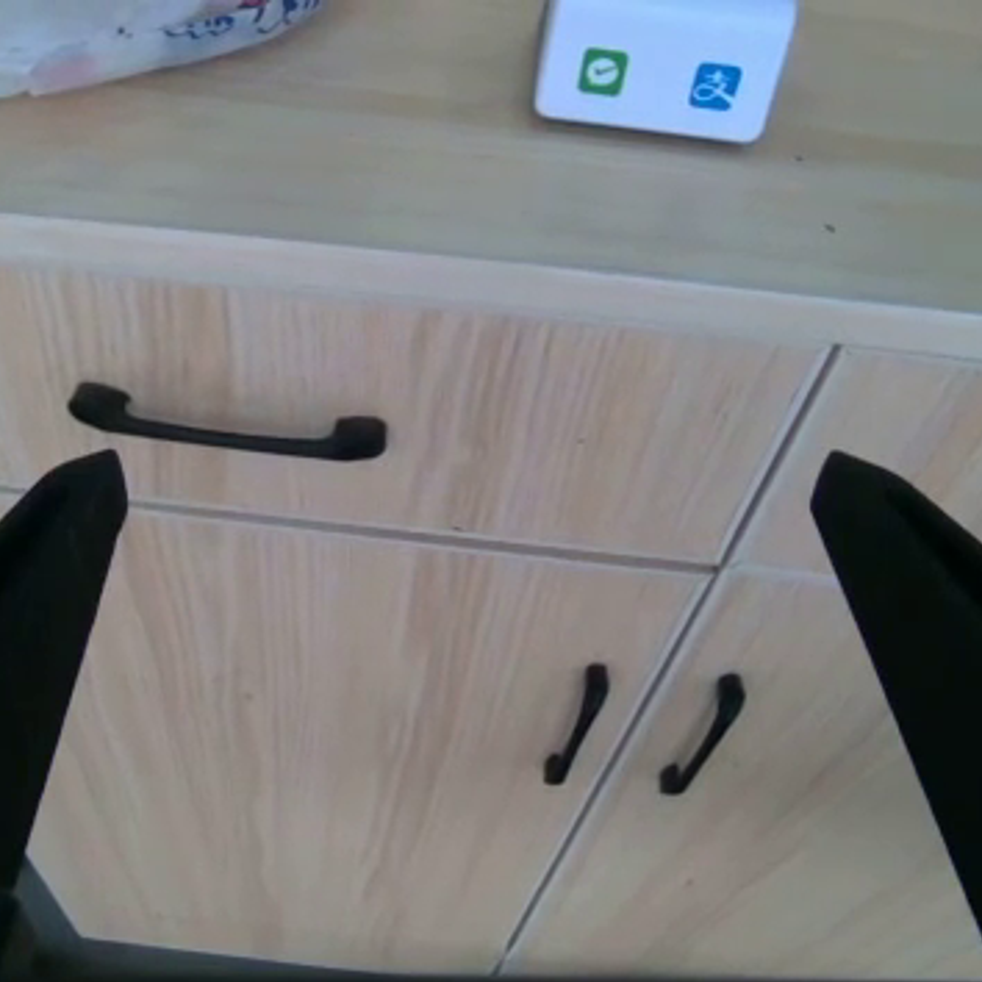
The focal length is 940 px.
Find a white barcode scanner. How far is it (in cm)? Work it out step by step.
Position in the image: (653, 65)
Endpoints: (539, 72), (780, 72)
Size in pixels = 780 - 539 = 241 px
Real size ~ 9.3 cm
Distance from the camera = focal length * real size / size in pixels = 940 * 9.3 / 241 = 36.3 cm
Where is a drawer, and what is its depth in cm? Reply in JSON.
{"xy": [586, 434], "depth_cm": 36.8}
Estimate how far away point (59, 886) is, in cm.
86.6
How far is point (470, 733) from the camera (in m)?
0.561
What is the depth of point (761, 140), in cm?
39.3
